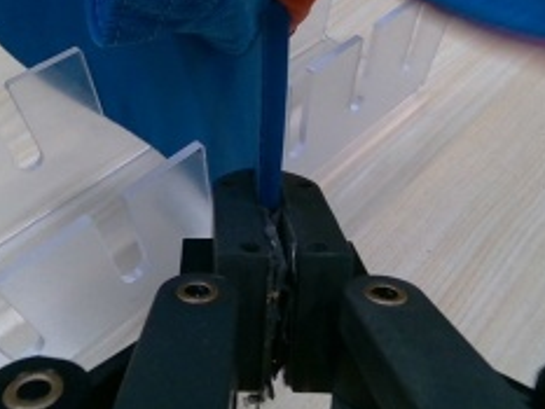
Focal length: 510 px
| the point at (447,50) z distance from camera | 29.7 centimetres. |
| the point at (90,54) camera range | 17.2 centimetres. |
| lens-to-point at (347,262) distance | 8.3 centimetres. |
| nearer of the point at (47,31) and the point at (129,218) | The point at (129,218). |
| distance camera to the point at (87,361) | 17.0 centimetres. |
